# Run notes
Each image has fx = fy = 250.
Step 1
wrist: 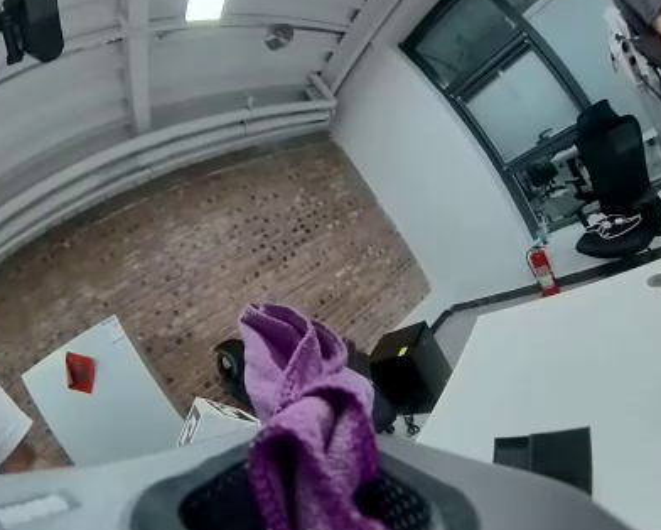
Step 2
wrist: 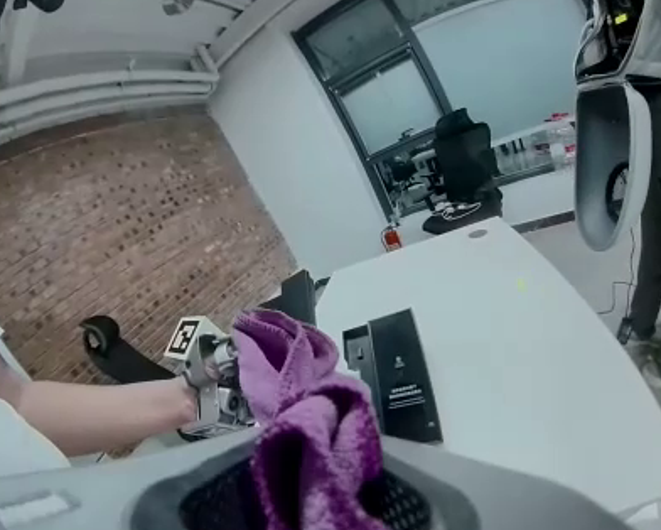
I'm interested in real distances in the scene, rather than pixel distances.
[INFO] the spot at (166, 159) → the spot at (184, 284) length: 110 cm
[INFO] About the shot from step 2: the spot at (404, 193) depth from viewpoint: 250 cm
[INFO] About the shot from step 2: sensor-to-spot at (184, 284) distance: 175 cm
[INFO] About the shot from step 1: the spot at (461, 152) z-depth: 194 cm
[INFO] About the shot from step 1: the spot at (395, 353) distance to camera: 146 cm
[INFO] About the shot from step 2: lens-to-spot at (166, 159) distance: 189 cm
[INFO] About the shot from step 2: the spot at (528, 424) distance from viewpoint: 21 cm
